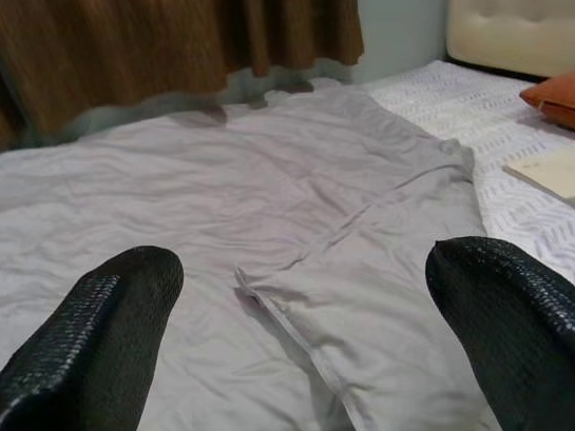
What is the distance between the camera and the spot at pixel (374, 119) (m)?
1.027 m
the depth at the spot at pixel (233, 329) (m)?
0.521 m
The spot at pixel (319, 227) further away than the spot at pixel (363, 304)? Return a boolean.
true
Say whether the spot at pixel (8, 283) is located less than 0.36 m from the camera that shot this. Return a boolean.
false
